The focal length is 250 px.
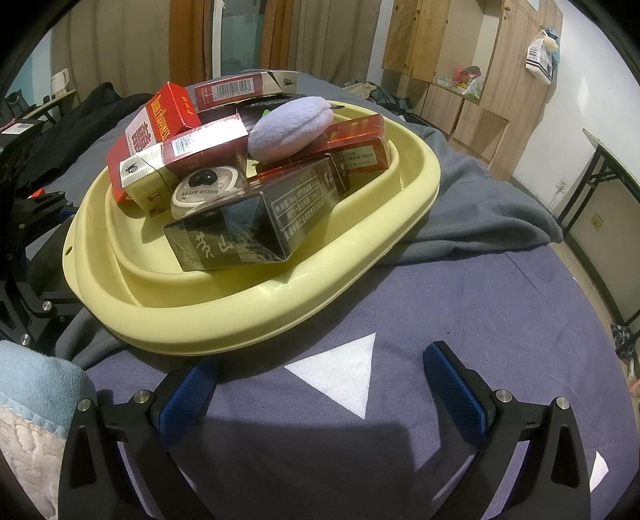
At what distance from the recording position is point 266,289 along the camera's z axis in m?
0.08

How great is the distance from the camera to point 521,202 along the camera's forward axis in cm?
14.0

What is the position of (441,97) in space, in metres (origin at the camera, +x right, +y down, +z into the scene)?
(0.857, -1.229, 1.271)

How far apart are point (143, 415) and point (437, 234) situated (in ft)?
0.52

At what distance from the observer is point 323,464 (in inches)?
3.00

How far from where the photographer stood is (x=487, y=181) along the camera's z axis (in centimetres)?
17.2

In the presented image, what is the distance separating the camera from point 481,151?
120.7 cm

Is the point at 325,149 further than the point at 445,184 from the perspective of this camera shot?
No

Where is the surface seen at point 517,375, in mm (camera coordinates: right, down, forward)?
(108, 55, 95)

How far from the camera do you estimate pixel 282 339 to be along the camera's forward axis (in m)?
0.11

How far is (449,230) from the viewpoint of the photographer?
133mm

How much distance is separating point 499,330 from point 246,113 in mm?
225

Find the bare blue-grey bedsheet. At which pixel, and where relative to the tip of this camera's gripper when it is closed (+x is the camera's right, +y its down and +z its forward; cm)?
[480, 300], offset (9.4, -2.1, -0.6)

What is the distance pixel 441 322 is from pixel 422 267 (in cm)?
3.4

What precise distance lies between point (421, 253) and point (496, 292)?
58 millimetres

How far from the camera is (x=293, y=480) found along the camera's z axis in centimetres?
7.1

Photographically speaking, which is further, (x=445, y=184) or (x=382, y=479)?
(x=445, y=184)

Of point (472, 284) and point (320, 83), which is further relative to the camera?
point (320, 83)
